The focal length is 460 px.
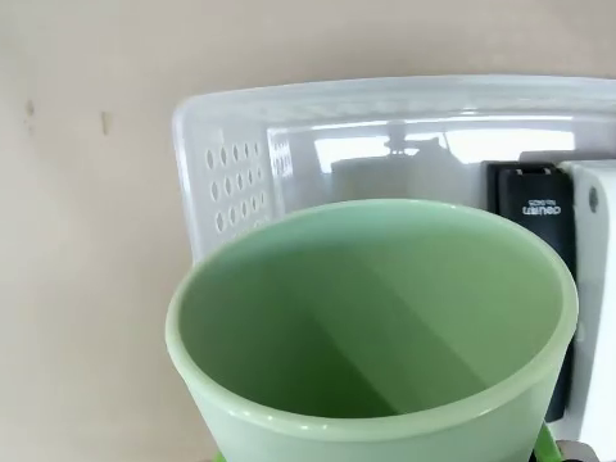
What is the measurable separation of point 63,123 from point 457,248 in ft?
0.770

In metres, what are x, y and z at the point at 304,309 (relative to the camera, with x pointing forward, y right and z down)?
(0.135, -0.001, 0.023)

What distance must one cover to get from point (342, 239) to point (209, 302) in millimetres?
43

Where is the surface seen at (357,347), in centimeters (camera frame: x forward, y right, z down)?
(14.2, 1.5, 3.7)

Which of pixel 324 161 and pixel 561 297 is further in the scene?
pixel 324 161

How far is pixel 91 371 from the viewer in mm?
288

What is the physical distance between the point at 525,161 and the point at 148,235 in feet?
0.675

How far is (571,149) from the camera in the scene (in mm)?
199

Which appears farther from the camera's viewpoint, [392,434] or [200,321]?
[200,321]

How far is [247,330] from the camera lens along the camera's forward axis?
0.122 m

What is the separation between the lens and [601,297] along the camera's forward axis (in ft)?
0.500

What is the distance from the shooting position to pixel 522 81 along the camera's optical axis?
149mm

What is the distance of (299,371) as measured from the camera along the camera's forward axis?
13.8 centimetres

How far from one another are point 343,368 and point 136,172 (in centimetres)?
16.7

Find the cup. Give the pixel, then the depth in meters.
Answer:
(371, 376), 0.145 meters

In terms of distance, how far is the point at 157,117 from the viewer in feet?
0.780

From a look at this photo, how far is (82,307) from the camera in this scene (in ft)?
0.902

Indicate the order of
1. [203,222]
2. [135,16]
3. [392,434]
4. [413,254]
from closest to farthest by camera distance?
[392,434]
[413,254]
[203,222]
[135,16]
